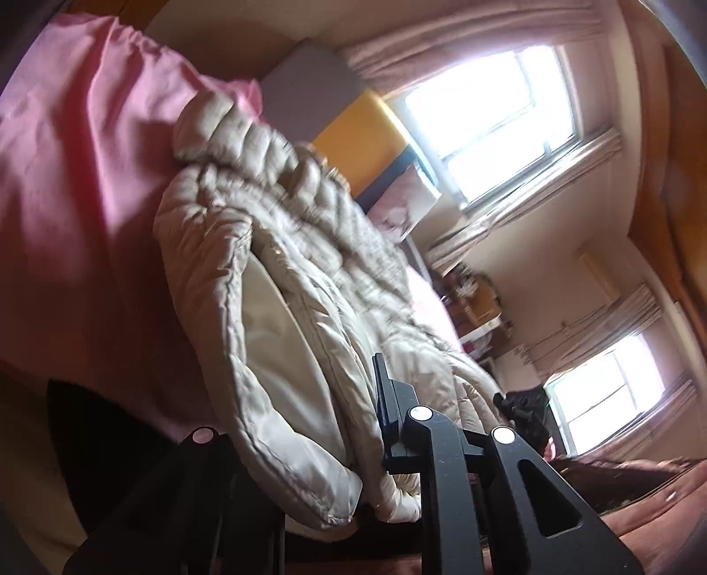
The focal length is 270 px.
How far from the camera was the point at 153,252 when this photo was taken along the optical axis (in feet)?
0.653

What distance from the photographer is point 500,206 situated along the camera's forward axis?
194.5cm

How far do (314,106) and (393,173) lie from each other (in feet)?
1.803

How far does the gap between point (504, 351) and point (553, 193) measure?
6.636 ft

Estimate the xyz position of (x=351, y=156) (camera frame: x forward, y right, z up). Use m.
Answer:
(1.224, -0.014, 0.683)

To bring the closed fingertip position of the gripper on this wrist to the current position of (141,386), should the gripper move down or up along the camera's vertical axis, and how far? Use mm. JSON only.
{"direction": "down", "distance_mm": 29}

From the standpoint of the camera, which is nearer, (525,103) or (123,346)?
(123,346)

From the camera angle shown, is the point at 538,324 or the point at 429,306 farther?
the point at 538,324

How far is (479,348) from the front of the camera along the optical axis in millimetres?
2902

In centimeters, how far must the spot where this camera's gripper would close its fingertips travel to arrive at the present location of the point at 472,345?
309.8

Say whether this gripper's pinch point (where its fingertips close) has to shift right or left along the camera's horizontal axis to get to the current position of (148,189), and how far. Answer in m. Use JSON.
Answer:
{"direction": "left", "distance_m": 0.224}

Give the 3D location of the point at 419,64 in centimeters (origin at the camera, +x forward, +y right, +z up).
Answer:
(102.0, 34.4, 121.3)

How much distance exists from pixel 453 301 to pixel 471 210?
82.7 cm

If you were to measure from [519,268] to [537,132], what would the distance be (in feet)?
5.162

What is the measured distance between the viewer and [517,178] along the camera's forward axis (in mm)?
1880

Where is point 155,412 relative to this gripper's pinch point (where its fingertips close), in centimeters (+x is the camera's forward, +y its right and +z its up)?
(1.5, -14.2, -4.8)

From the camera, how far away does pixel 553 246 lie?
2.444m

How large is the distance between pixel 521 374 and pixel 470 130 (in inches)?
107.69

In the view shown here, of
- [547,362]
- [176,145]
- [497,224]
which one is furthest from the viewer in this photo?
[547,362]

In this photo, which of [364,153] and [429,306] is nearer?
[429,306]

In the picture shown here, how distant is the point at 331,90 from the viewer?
98.9 centimetres

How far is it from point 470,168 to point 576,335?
2376 mm

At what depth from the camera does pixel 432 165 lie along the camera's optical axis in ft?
5.716

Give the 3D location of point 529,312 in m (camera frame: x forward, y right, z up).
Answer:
(2.880, 2.165, -0.204)

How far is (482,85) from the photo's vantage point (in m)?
1.291

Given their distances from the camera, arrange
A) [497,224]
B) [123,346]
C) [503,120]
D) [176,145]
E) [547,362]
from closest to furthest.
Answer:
[123,346] → [176,145] → [503,120] → [497,224] → [547,362]

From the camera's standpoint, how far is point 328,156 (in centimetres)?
118.6
